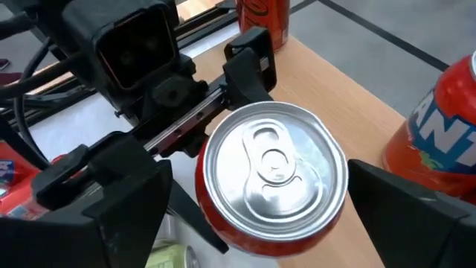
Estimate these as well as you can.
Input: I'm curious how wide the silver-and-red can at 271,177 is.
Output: 5.8 centimetres
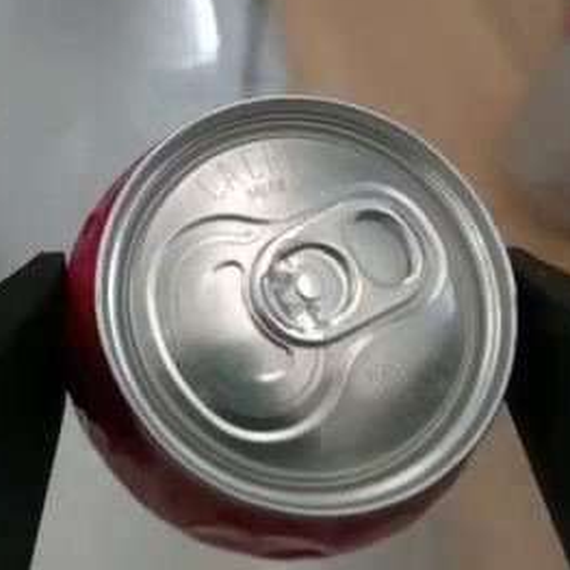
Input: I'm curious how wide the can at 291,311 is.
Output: 6.1 centimetres
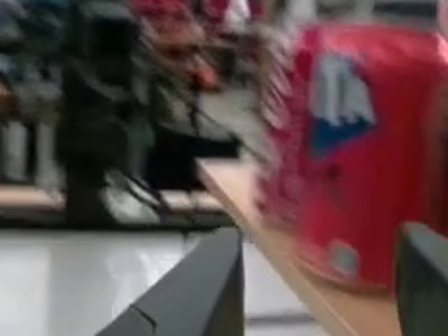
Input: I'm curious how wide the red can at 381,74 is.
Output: 6.1 centimetres
